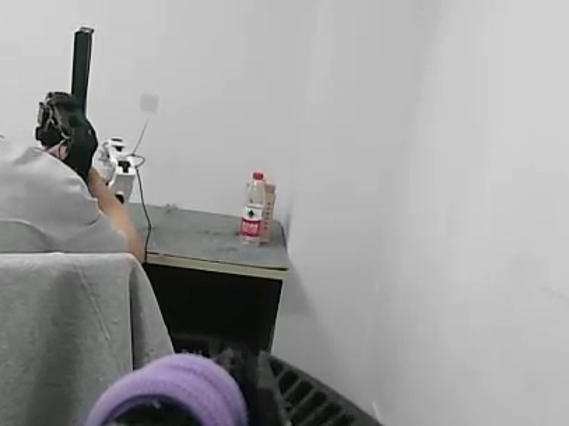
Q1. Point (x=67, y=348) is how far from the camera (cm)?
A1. About 70.3 cm.

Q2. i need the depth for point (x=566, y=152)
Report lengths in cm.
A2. About 88.3 cm.

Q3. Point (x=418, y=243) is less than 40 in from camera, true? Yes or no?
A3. No.

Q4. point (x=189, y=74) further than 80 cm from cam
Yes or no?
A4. Yes.

